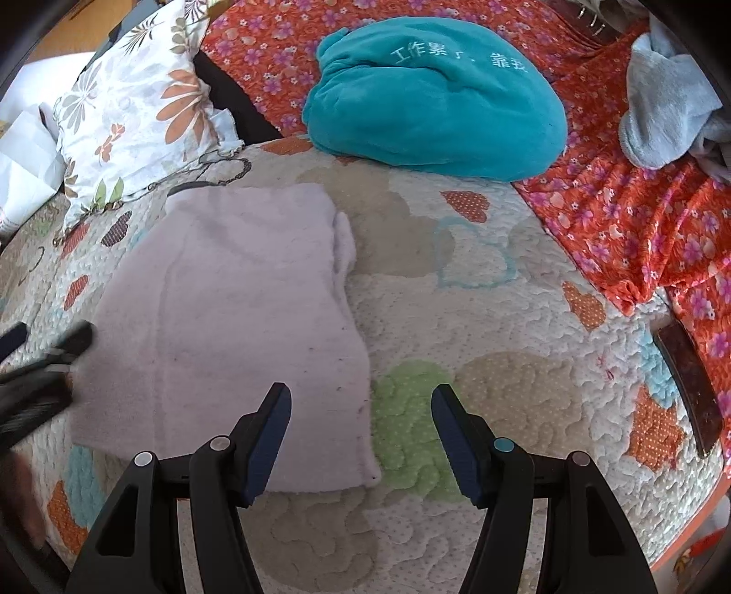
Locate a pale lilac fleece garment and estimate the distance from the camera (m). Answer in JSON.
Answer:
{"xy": [238, 320], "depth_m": 0.161}

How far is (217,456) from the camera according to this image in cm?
6.5

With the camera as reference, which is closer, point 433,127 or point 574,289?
point 574,289

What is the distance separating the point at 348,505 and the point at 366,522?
0.01m

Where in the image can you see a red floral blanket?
(617,215)

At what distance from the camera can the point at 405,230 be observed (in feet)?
0.86

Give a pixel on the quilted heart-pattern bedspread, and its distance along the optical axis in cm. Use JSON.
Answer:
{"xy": [480, 320], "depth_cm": 20.6}

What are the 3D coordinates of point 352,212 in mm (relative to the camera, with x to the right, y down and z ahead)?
(-9, -105, 278)

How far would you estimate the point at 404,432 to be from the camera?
0.518 feet

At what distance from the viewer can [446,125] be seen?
25.5 centimetres

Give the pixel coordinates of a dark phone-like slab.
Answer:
[690,384]

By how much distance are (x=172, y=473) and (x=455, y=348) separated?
0.18 meters

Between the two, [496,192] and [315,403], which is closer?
[315,403]

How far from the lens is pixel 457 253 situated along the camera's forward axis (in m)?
0.25

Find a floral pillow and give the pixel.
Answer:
[137,119]

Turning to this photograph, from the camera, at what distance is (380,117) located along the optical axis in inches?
10.31

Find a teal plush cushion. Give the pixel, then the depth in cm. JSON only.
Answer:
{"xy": [434, 105], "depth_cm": 24.6}

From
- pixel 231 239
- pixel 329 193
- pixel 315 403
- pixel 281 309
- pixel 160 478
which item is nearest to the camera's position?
pixel 160 478

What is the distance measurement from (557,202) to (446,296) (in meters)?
0.24

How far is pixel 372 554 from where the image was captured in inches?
4.46

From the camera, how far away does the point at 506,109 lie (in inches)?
9.05

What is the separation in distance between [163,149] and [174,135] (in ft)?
0.10

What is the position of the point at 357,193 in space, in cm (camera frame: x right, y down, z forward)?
(-0.4, -13.3, 29.5)
